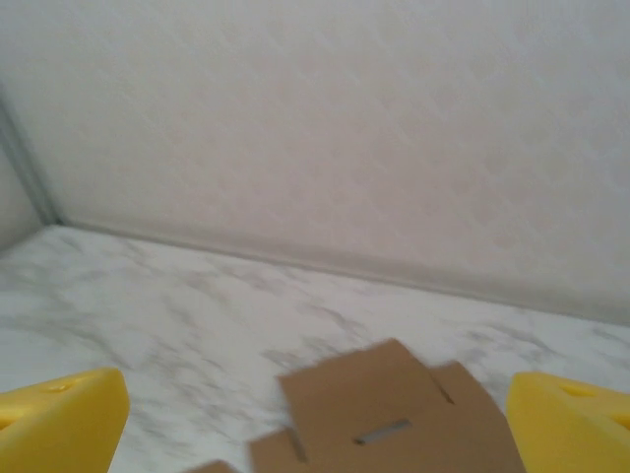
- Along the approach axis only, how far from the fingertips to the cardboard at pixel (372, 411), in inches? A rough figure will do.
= 9
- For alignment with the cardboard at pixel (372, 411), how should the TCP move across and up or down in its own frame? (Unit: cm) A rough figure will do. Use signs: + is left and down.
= [-6, 26]
